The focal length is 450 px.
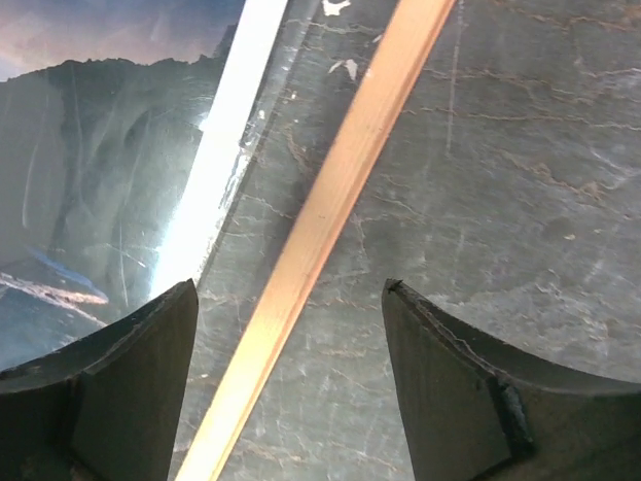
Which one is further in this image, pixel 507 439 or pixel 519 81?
pixel 519 81

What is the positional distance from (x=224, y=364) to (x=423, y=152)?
137 millimetres

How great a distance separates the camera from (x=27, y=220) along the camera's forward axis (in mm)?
198

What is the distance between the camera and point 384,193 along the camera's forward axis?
0.652ft

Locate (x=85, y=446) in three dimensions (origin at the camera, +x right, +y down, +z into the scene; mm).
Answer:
(-37, 32, 67)

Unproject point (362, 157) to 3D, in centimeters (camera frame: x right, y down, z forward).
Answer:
(1.8, -3.6, 19.5)

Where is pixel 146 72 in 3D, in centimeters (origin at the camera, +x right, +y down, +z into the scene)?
(-7.3, -7.1, 18.2)

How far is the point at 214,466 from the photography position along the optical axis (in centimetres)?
23.3

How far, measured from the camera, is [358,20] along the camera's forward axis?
0.595 ft

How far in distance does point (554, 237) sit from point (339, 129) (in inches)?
4.24

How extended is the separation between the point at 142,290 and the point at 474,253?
6.12 inches

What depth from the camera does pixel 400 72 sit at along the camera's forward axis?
0.19 metres

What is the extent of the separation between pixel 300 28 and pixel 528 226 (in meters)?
0.13

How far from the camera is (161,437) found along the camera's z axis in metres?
0.11

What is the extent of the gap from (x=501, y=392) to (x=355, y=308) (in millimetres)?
146

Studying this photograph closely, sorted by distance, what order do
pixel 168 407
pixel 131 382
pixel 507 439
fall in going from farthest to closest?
1. pixel 168 407
2. pixel 131 382
3. pixel 507 439

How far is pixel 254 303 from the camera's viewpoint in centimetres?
21.1

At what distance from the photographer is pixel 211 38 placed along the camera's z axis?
0.590 ft

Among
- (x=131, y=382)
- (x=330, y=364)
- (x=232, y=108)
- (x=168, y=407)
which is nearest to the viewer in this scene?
(x=131, y=382)

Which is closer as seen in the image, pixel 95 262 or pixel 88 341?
pixel 88 341

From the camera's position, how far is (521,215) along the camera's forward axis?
20.2 cm

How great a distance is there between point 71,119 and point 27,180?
0.04 m
